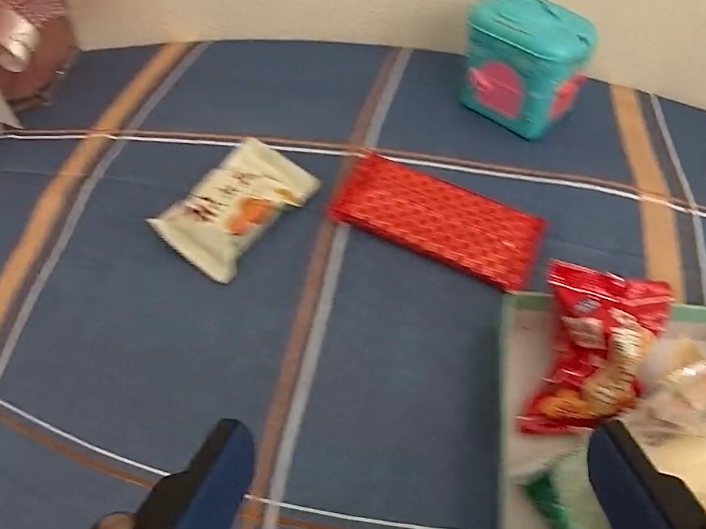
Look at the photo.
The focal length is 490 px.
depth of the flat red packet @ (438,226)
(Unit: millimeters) 279 mm
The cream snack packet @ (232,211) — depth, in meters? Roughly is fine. 0.27 m
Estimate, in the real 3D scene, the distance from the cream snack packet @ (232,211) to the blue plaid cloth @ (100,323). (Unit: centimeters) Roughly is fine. 10 cm
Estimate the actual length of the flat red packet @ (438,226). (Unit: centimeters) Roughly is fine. 12 cm
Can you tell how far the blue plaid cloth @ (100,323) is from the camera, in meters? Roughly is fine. 0.24 m
